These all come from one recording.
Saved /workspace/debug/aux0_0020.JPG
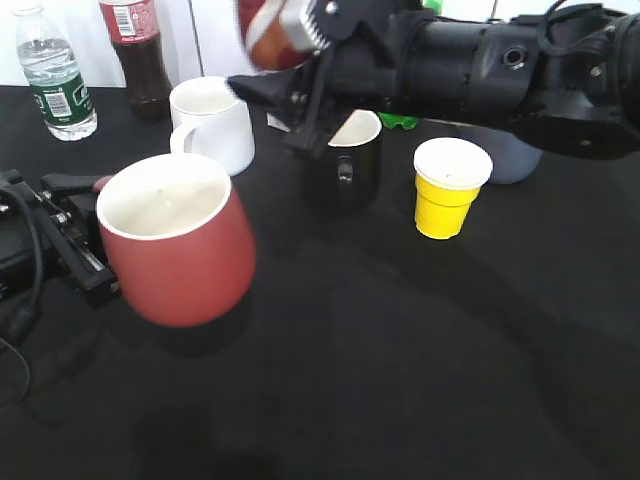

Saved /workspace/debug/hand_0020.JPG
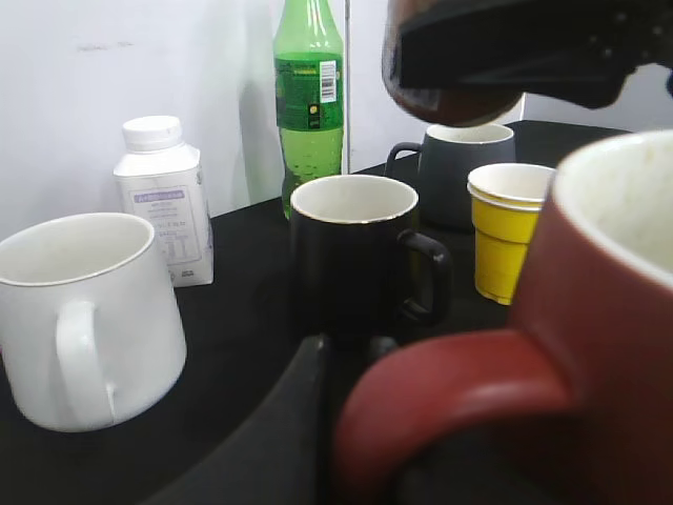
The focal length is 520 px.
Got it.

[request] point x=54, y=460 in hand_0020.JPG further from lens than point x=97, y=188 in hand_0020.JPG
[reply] no
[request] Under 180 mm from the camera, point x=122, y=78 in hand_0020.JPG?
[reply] no
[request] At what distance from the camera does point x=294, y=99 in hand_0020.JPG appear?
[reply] I'd estimate 439 mm.
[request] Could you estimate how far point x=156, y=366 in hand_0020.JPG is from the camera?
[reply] 274 mm.
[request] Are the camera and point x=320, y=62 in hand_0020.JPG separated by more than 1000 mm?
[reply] no
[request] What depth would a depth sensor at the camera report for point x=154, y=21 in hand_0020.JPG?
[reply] The depth is 426 mm.
